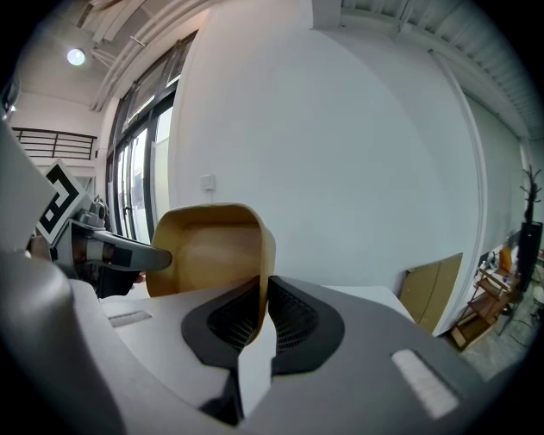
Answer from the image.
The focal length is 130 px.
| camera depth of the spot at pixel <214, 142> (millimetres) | 627 |
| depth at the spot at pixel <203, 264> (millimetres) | 146 |
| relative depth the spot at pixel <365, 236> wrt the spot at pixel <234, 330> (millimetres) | 460 |
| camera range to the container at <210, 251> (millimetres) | 147 |
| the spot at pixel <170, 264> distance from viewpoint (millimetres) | 147 |
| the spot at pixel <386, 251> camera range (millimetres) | 508 |
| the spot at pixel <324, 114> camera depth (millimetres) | 487 |
